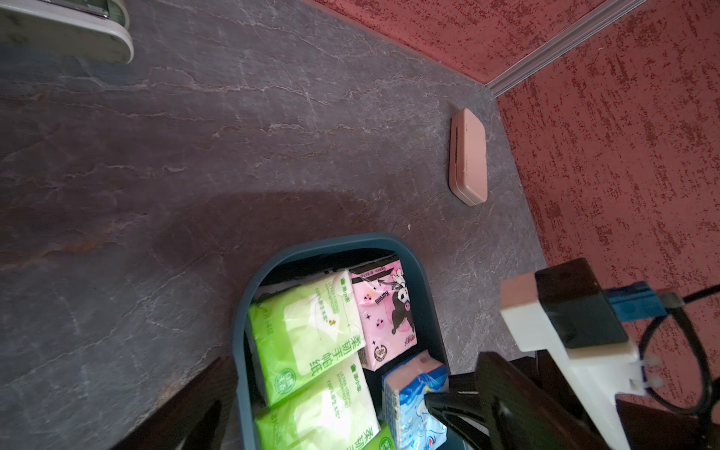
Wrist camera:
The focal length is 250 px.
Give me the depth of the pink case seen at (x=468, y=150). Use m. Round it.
0.42 meters from the camera.
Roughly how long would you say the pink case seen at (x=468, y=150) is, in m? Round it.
Looks like 0.17 meters.
